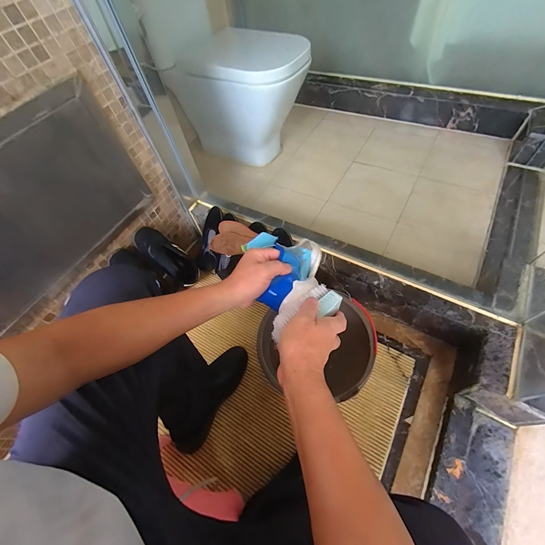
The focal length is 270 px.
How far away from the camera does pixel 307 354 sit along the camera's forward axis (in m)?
0.31

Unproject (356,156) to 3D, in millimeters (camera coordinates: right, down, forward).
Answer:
(410, -564, 1303)

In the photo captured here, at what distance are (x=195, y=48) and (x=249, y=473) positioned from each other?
153.2 cm

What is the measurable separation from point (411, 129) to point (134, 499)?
5.768ft

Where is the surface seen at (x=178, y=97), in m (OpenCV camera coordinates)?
(-0.396, -0.739, 1.132)

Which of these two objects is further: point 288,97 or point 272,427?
point 288,97

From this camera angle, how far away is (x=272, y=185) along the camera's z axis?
1268 millimetres

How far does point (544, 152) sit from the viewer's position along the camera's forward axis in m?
1.10

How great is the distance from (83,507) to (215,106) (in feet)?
4.27

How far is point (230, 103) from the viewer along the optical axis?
3.698 feet

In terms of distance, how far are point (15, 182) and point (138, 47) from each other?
1.820ft

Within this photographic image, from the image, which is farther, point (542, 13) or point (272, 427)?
point (542, 13)

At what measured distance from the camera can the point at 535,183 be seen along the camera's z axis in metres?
1.09

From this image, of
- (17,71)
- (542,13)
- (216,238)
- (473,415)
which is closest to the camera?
(17,71)

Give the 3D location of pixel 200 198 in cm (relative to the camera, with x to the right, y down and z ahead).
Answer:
(-28.3, -28.8, 104.6)

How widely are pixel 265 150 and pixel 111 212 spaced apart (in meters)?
0.83

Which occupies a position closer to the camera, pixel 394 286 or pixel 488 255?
pixel 394 286

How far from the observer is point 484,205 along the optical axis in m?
1.05

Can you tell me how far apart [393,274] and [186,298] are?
590 millimetres

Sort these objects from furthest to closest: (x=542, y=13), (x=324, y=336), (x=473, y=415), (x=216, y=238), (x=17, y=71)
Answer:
(x=542, y=13) > (x=216, y=238) > (x=473, y=415) > (x=17, y=71) > (x=324, y=336)

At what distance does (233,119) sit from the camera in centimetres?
119.6

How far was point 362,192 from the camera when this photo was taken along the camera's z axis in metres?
1.16

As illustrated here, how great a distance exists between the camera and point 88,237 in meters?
0.73
